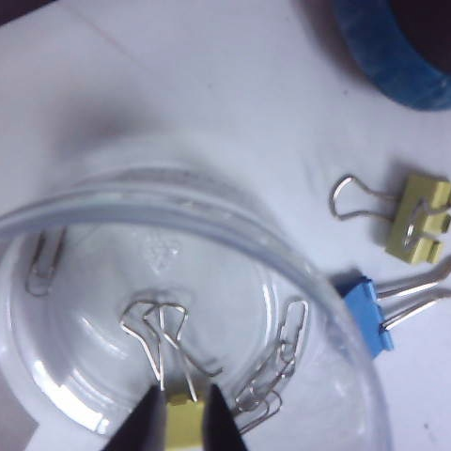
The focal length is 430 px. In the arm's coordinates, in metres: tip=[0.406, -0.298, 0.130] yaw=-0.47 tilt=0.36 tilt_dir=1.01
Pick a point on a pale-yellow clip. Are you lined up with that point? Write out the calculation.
Pale-yellow clip: at (182, 423)
Spot straight below the gripper: (195, 324)
Error right in the picture ≈ -0.003 m
Error up in the picture ≈ -0.029 m
Picture right, in the arm's axes = (cos(yaw), sin(yaw)) = (cos(-0.47), sin(-0.47)) = (0.892, -0.453)
Picture up, in the arm's axes = (-sin(yaw), cos(yaw)) = (0.453, 0.892)
Move = error right × picture right + error up × picture up = -0.003 × (0.892, -0.453) + (-0.029) × (0.453, 0.892) = (-0.016, -0.025) m
New position = tip + move = (0.406, -0.298) + (-0.016, -0.025) = (0.390, -0.323) m
Distance to move = √((-0.016)² + (-0.025)²) = 0.030 m
Lined up (within 0.02 m)? 0.030 ≥ 0.02, so no
